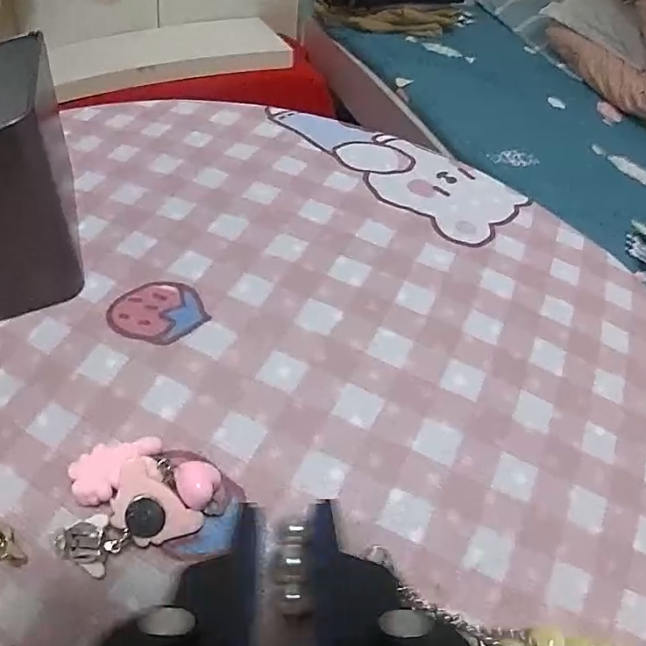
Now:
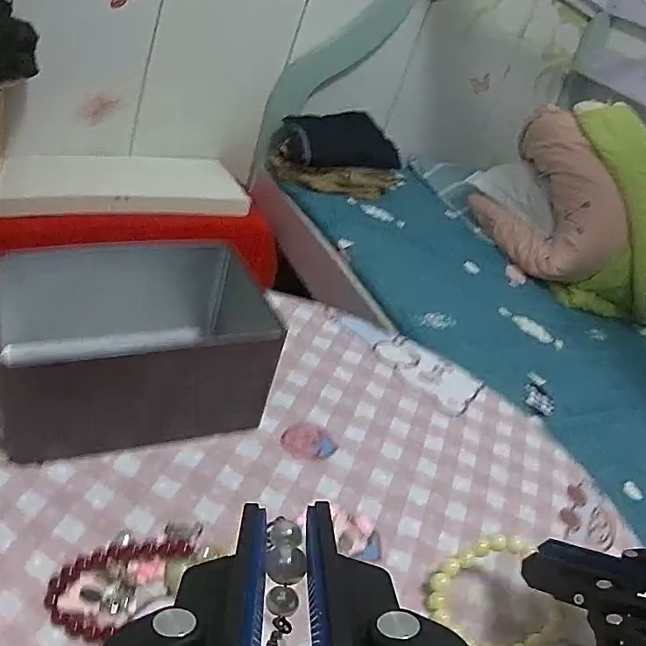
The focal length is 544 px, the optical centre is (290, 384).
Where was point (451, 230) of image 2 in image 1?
[530, 65]
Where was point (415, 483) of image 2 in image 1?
[356, 381]
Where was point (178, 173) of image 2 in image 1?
[211, 35]
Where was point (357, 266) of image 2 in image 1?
[418, 104]
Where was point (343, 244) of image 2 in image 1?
[400, 83]
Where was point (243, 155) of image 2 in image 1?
[285, 8]
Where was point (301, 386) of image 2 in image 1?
[178, 220]
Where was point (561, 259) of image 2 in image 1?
out of view
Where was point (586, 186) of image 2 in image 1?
out of view
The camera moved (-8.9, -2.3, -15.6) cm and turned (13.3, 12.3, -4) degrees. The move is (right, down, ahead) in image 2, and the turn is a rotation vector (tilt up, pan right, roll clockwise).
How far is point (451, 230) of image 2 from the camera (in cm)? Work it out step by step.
Match in image 1: (530, 65)
Lens distortion: too large to triangulate
Depth ≈ 146.6 cm
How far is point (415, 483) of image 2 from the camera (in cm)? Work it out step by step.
Match in image 1: (356, 381)
Lens distortion: small
With the camera's turn undone = (356, 381) rotated by (-13.3, -12.3, 4) degrees = (234, 510)
Disparity in x = 234 - 415 = -181 px
Pixels from centre = 234 - 290 = -56 px
Depth = (focal length · move right - pixels from centre · move ahead) / disparity = (544 · (-8.9) - (-56) · (-15.6)) / (-181) = (-4841.6 - 873.6) / (-181) = -5715.2 / (-181) = 31.6 cm
